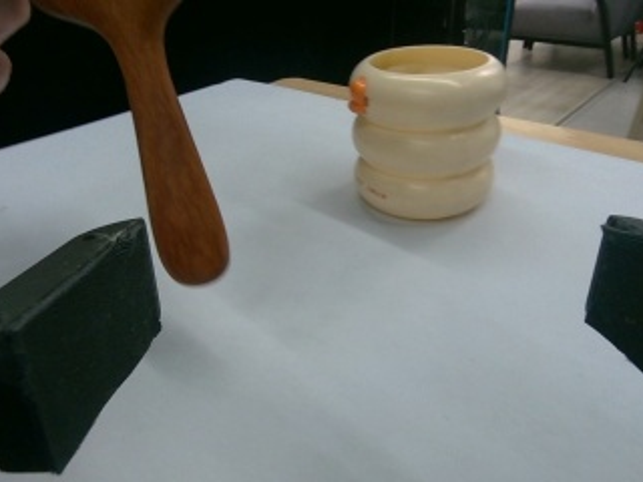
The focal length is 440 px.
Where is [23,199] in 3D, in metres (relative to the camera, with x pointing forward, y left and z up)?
(0.384, 0.255, 0.035)

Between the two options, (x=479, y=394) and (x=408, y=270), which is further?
(x=408, y=270)

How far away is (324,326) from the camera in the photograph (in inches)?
9.19

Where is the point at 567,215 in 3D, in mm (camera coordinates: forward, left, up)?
(299, -173, 18)

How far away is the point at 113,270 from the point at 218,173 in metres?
0.33

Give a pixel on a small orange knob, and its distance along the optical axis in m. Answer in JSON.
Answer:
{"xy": [358, 95], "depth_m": 0.276}

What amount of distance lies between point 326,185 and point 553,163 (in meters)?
0.20

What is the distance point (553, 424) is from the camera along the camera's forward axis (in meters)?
0.18

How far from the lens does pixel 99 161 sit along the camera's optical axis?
44.0 centimetres

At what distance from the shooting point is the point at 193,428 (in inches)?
7.54

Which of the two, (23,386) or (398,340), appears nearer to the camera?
(23,386)

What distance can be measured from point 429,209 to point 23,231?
303mm

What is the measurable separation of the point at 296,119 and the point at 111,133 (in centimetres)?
21.1

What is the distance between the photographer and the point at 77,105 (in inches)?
29.35

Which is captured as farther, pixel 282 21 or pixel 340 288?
pixel 282 21

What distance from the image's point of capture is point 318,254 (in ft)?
0.94

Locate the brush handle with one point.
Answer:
(169,169)

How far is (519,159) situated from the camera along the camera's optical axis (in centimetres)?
37.4

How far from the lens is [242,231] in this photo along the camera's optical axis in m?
0.32
